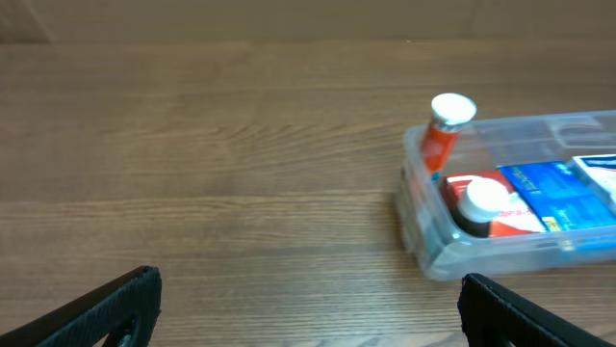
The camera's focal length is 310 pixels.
### Work out how far pixel (316, 265) is from the camera's viewpoint. (in cm) Just the number.
32.0

### Need depth of pixel (487, 285) from the camera. (in cm) Just the number.
8.3

### Please report the distance between the lens and pixel (79, 58). (in cm) Just the number.
56.0

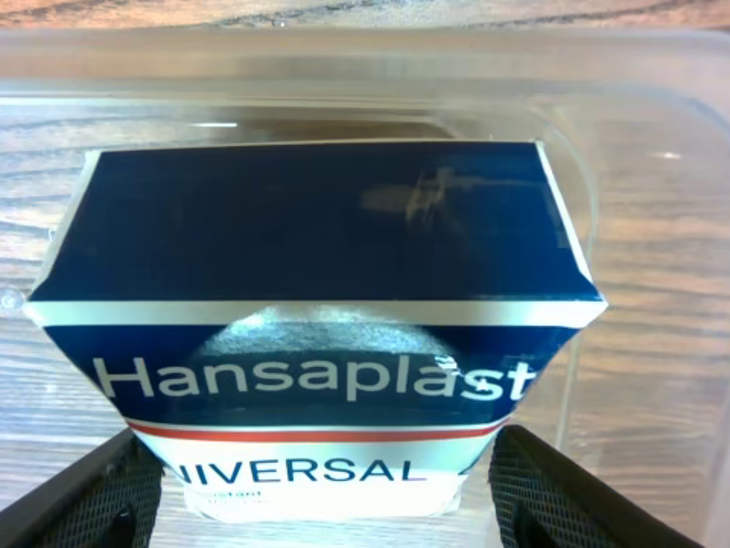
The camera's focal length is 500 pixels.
### Work out how far pixel (245, 436) is from the camera's viewpoint. (in cm) Just the number.
7.5

### Need depth of pixel (219, 157) from the camera. (in cm) Just the number.
7.0

### Please report the distance between the lens and pixel (443, 66). (in cm) Just the number.
14.0

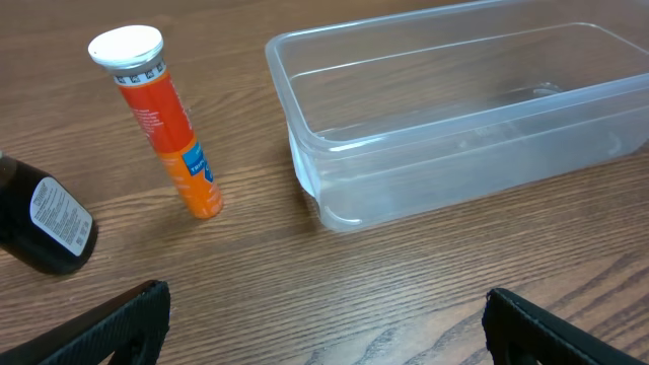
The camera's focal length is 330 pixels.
### Work out how far pixel (404, 90) is from the camera's viewpoint. (in cm) Just the number.
31.6

### Need depth of pixel (408, 113) from the camera. (in cm) Just the number.
33.8

### Please report the distance between the lens and pixel (40, 117). (in cm) Just the number.
35.2

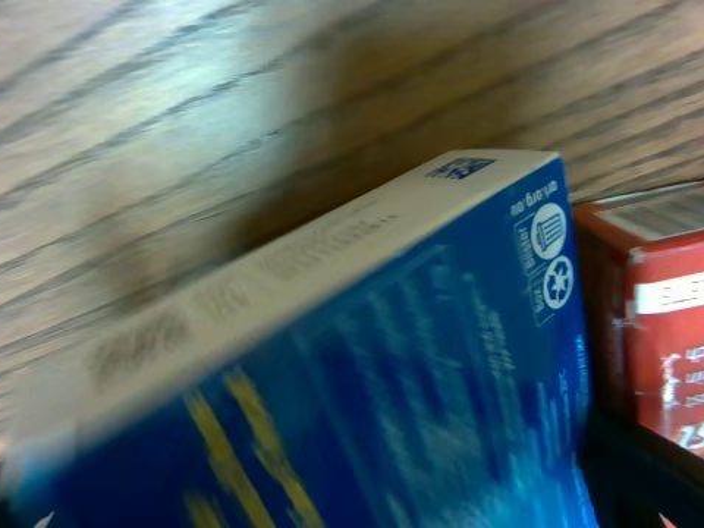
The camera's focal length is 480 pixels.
### Work out how far pixel (396, 409) is from the camera's viewpoint. (in cm) Just the number.
6.4

### Need depth of pixel (528, 401) from the camera. (in cm) Just the number.
7.4

### Please report the distance between the lens and pixel (57, 81). (in cm) Just the number.
8.5

